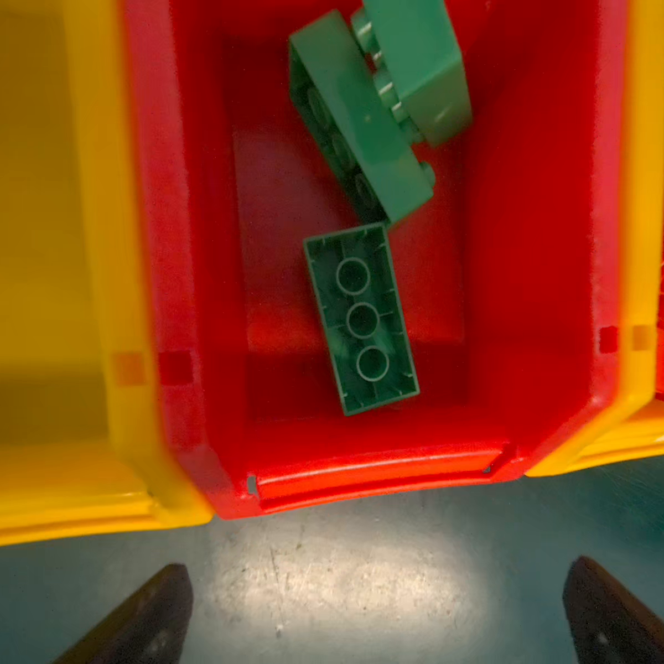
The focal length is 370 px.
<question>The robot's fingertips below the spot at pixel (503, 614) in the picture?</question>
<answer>No.</answer>
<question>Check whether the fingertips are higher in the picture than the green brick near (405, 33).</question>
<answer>No.</answer>
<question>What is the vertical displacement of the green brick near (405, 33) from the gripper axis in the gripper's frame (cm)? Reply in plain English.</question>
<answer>I'd say 11.4 centimetres up.</answer>
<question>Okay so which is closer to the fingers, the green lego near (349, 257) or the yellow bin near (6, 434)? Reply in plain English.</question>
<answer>The green lego — that one's closer.</answer>
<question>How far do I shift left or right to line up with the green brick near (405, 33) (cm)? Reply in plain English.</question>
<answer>It comes to 0.9 centimetres right.</answer>
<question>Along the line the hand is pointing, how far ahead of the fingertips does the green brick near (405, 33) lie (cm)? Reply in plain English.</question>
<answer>The green brick near (405, 33) is 6.4 centimetres ahead.</answer>
